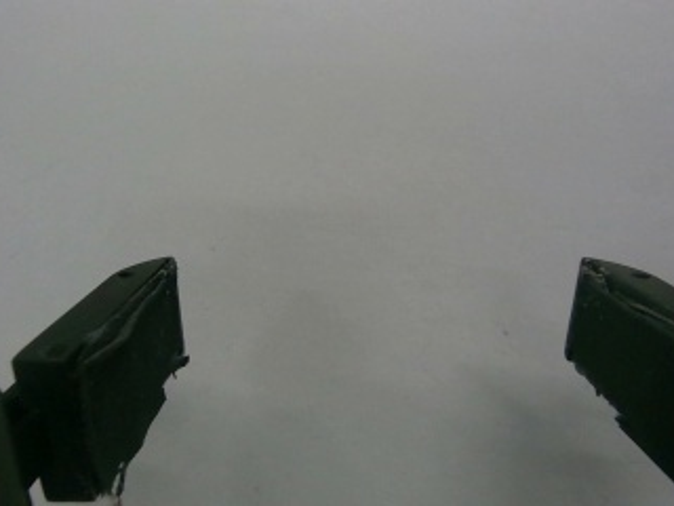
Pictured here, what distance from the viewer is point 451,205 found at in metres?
0.151

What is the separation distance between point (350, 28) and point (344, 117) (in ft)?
0.238

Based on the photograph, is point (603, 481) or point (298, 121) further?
point (298, 121)

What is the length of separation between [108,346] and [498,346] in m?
0.095

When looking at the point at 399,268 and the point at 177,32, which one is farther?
the point at 177,32

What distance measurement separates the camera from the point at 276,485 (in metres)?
0.102

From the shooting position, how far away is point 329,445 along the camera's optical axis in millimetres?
107

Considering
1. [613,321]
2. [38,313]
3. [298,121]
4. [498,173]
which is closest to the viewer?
[613,321]

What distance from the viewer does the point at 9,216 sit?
0.156m

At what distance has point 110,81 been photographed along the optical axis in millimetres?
207

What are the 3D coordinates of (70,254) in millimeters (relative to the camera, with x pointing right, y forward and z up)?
(-85, 145, 0)

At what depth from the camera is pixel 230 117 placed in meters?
0.186

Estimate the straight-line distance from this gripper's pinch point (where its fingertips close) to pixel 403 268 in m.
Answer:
0.027

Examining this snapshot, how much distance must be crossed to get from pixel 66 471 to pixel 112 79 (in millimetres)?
193

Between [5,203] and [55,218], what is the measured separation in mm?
23

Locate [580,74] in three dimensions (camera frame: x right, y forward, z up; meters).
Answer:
(0.103, 0.194, 0.076)

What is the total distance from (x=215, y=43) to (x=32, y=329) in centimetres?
16.0

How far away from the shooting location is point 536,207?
0.150 m

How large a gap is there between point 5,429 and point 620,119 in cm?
20.5

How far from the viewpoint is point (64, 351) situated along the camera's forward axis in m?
0.061

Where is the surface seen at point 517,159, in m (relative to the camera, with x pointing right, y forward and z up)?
(0.064, 0.164, 0.034)

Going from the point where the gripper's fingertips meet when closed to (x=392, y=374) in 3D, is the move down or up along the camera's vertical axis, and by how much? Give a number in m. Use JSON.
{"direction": "down", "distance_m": 0.025}

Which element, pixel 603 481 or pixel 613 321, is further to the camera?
pixel 603 481

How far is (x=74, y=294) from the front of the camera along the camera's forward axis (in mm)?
135

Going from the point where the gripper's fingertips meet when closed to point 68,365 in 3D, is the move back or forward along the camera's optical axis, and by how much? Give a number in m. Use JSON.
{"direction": "back", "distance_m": 0.053}

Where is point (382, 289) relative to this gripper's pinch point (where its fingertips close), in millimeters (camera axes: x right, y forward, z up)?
(5, 21, -4)

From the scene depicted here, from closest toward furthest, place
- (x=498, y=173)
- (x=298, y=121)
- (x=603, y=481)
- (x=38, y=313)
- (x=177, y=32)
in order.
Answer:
(x=603, y=481) → (x=38, y=313) → (x=498, y=173) → (x=298, y=121) → (x=177, y=32)
